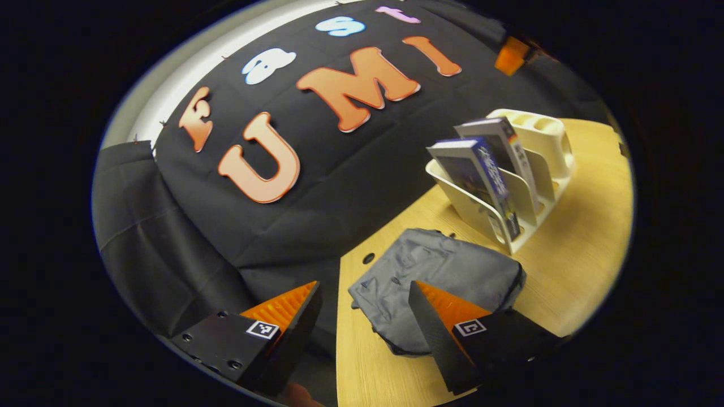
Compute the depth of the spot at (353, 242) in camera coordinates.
0.767 metres or so.
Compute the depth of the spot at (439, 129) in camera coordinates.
0.575 metres or so.
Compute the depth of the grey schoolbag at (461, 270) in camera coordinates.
0.302 metres or so.
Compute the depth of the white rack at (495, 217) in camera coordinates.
0.246 metres or so.
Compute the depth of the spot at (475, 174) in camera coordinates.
0.274 metres or so.
